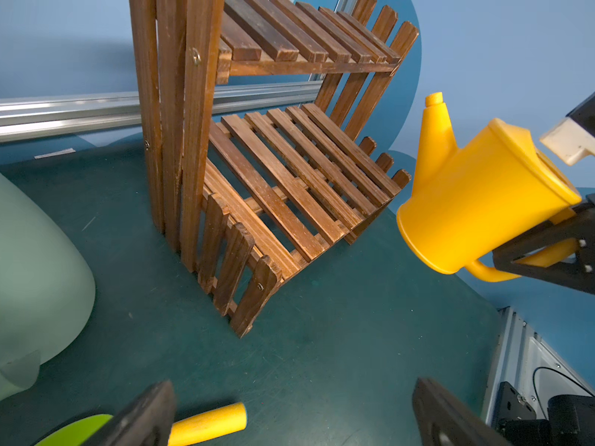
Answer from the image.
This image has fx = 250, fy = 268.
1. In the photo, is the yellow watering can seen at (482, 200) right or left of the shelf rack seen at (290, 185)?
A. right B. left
A.
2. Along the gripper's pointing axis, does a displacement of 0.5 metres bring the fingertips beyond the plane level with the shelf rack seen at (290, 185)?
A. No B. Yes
B.
